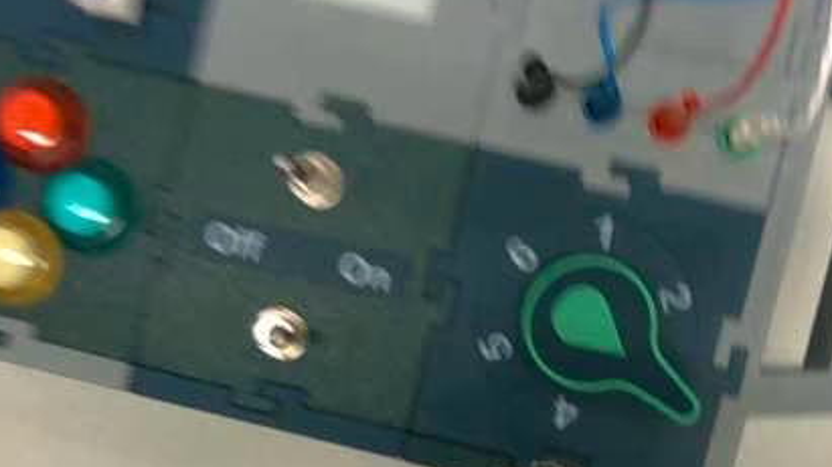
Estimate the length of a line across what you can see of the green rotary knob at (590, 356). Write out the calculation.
Physical size ≈ 3.8 cm
Edge pixels: (546, 375), (659, 327)
Size in the image = √((659 − 546)² + (375 − 327)²) = 123 px
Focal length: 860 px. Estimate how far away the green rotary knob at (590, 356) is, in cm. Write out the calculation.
Distance from the camera = focal length × physical size / size in the image = 860 × 3.8 / 123 = 26.6 cm
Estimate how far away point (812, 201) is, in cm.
36.6
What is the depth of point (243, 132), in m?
0.29
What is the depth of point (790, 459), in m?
0.37
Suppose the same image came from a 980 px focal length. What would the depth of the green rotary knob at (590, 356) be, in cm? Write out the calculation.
Distance from the camera = focal length × physical size / size in the image = 980 × 3.8 / 123 = 30.3 cm
